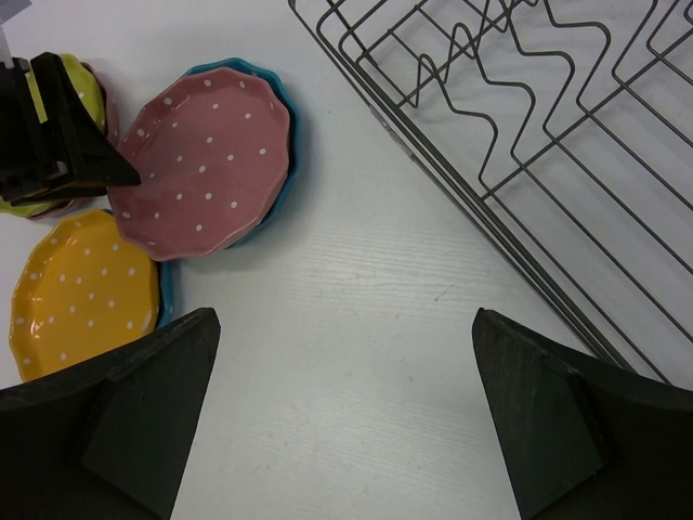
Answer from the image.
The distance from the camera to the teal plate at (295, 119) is 0.392 metres.
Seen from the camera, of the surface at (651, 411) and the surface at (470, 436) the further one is the surface at (470, 436).
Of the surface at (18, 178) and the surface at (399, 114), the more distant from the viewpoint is the surface at (399, 114).
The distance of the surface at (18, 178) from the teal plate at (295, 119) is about 0.223 metres.
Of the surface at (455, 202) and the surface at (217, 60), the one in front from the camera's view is the surface at (455, 202).
